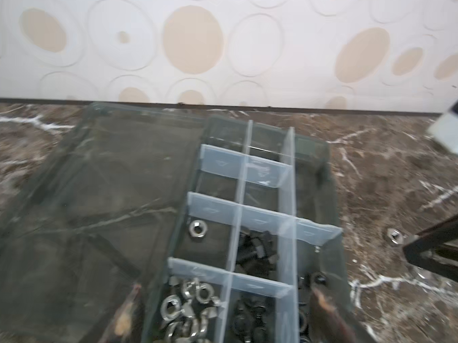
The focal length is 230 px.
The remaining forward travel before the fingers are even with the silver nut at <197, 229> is 17 cm.
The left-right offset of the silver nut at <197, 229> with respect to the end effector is 4 cm left.
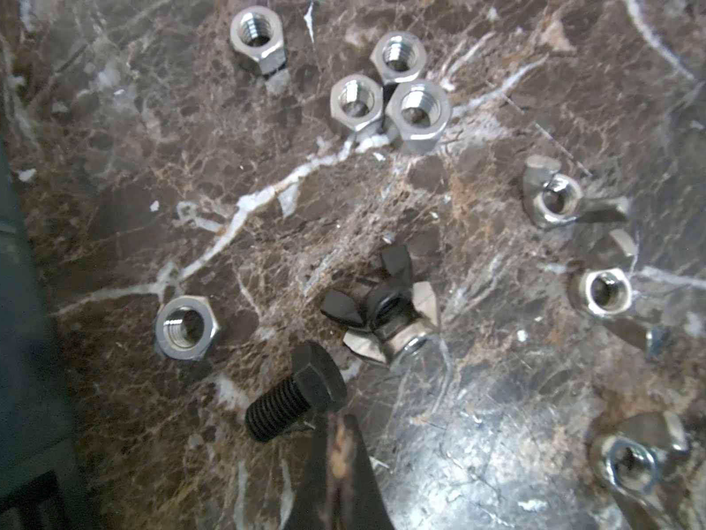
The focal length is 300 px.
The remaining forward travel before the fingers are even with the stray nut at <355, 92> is 8 cm.
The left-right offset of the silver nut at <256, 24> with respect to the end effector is 3 cm left.
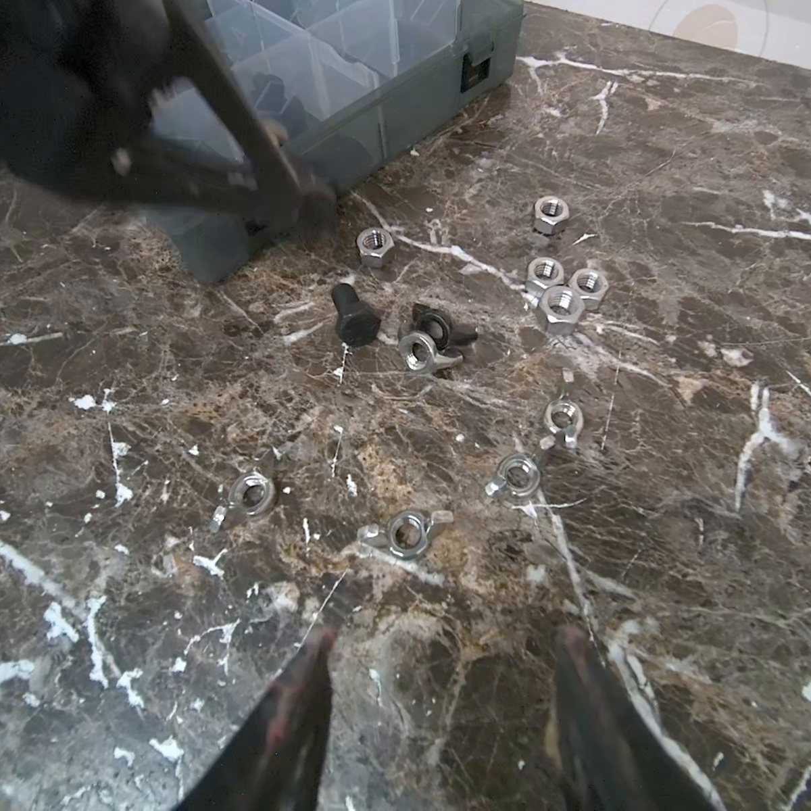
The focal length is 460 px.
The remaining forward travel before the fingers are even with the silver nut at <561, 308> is 20 cm.
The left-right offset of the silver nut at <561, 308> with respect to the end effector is 7 cm right.
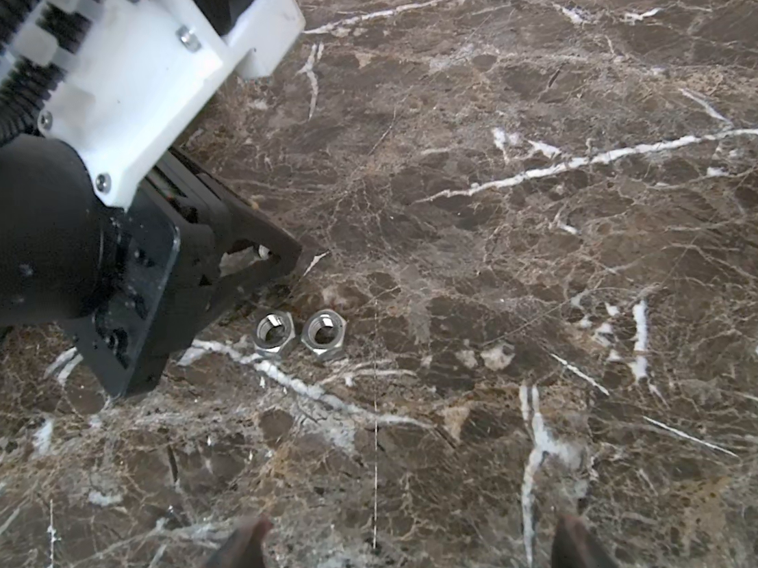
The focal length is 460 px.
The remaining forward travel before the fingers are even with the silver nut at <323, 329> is 14 cm.
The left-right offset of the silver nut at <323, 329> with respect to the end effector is 4 cm left.
